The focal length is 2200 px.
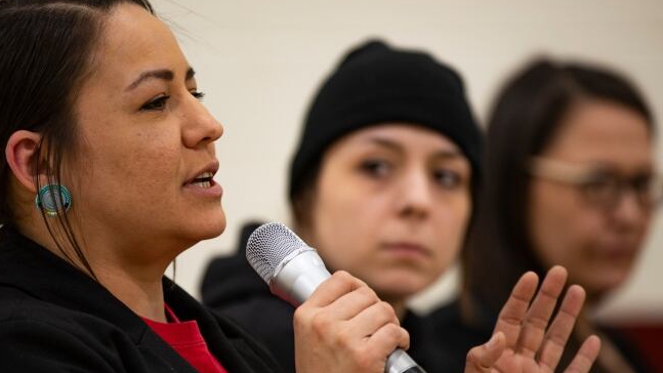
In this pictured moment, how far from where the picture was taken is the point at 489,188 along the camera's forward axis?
21.4 ft

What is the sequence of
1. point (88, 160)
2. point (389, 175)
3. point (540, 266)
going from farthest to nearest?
point (540, 266) → point (389, 175) → point (88, 160)

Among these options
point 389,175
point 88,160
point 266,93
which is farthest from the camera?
point 266,93

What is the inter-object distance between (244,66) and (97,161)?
492 centimetres

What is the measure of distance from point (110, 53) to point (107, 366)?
50 cm

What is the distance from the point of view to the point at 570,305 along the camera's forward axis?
366cm

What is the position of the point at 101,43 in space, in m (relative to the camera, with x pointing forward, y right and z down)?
(2.92, -0.30, -0.19)

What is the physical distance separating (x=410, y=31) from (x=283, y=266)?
18.5ft

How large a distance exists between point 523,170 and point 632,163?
0.33 metres

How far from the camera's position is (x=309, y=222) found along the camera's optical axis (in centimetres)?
518

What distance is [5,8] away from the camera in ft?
9.74

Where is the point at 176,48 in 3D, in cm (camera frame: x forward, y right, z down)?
(305, -21, -19)

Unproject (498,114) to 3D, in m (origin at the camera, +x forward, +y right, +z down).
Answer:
(6.71, 0.51, -0.22)

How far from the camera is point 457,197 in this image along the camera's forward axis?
197 inches

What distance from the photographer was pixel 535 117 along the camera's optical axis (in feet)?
21.7

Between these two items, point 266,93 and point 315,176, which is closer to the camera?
point 315,176

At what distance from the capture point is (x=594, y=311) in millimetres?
7105

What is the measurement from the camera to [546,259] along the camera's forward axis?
6498mm

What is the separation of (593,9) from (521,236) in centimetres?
275

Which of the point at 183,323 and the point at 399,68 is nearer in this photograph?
the point at 183,323

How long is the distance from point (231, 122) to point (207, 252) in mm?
459

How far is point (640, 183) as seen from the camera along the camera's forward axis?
6.61m

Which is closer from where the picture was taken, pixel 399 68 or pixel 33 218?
pixel 33 218
